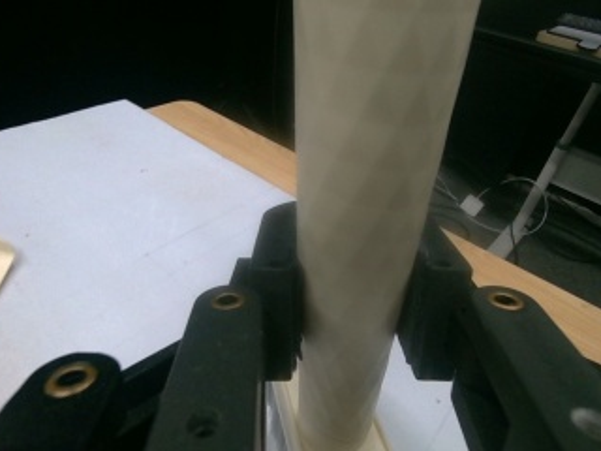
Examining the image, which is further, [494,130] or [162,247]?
[494,130]

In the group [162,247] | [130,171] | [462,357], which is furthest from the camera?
[130,171]

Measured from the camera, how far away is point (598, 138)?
1.26m

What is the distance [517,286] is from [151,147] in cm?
40.2

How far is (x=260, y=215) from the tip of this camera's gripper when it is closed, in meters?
0.28

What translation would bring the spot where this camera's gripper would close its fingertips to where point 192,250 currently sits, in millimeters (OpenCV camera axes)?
(-99, 12, 223)

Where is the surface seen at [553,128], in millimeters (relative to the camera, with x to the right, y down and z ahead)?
(854, -328, 1354)

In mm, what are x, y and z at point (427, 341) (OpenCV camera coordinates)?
(26, 23, 82)

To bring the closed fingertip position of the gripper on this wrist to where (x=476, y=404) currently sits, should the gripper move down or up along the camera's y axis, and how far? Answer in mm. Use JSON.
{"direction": "down", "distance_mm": 23}

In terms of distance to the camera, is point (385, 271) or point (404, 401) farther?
point (404, 401)

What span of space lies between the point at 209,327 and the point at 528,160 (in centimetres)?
165.5

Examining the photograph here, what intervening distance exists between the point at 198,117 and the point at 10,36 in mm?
591

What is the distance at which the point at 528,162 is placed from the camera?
1468 mm

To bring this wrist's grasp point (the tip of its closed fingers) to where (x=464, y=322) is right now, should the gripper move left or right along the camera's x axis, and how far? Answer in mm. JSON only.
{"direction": "right", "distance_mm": 19}

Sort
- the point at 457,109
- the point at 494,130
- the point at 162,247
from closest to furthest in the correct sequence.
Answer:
the point at 162,247 < the point at 494,130 < the point at 457,109

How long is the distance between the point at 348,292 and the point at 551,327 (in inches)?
1.37

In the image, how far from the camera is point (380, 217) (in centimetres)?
7.0

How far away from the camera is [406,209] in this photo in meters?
0.07

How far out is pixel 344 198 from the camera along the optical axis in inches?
2.69

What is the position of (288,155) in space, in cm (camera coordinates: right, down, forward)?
(-1.5, -8.8, 51.3)

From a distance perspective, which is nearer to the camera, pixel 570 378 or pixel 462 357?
pixel 570 378

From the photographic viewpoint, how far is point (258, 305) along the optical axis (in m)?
0.07

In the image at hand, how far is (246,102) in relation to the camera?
1451mm

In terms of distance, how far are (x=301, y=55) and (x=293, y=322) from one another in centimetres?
5.1

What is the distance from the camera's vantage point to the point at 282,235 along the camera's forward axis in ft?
0.30

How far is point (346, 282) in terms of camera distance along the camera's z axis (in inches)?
3.09

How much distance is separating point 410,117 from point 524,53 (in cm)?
96.1
